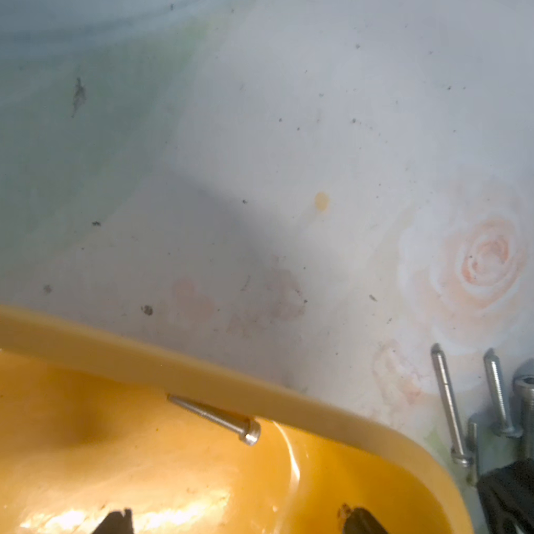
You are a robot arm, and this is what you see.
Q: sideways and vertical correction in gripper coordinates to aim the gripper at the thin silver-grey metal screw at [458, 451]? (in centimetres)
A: 10.7 centimeters to the right; 4.3 centimeters down
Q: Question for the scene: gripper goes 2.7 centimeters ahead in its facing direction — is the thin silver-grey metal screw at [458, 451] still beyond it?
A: Yes
